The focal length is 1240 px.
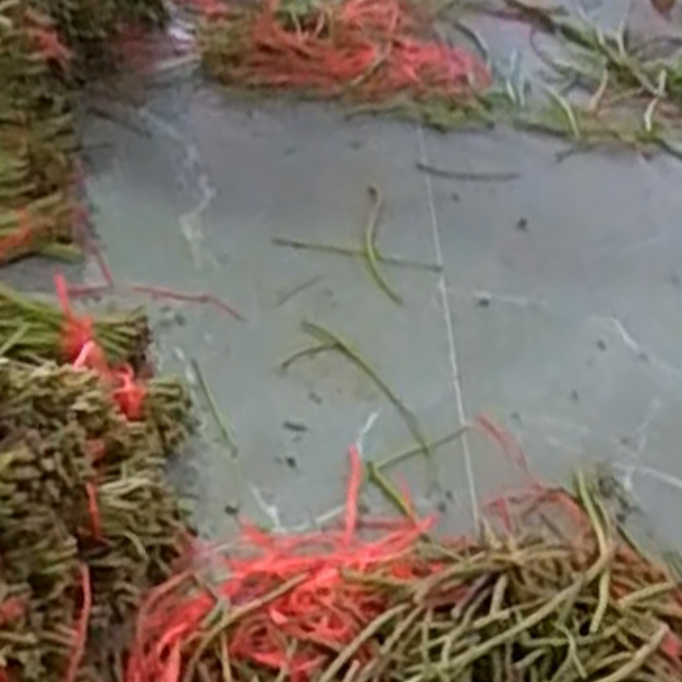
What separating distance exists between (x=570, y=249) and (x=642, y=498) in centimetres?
36.3

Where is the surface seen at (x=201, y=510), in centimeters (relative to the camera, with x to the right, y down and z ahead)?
(-11.9, 14.4, 104.8)

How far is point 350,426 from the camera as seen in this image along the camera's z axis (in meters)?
1.14

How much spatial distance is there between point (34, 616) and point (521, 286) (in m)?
0.69

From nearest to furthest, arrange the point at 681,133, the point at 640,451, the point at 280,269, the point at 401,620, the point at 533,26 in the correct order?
the point at 401,620
the point at 640,451
the point at 280,269
the point at 681,133
the point at 533,26

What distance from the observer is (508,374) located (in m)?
1.24

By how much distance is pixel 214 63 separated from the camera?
5.354 ft

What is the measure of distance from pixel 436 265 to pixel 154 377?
35.3 centimetres

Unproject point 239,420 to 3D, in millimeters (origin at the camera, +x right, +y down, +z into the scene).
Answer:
(-92, 72, 1118)

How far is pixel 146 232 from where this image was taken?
1.33 meters

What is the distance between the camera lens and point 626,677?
91.6 cm

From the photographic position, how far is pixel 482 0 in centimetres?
195.0

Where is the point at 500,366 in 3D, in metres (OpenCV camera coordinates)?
(0.161, 0.026, 1.250)

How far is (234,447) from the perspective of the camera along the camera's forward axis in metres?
1.10

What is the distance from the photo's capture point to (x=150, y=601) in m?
0.94

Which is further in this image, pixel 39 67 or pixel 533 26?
pixel 533 26

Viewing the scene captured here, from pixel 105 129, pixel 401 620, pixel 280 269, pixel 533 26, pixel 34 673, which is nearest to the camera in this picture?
pixel 34 673

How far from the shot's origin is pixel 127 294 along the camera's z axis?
1227mm

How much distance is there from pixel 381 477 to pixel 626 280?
0.42 meters

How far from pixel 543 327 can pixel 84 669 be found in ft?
2.07

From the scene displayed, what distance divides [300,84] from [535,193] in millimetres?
363

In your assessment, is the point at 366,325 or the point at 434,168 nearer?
the point at 366,325

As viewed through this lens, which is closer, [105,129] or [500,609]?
[500,609]
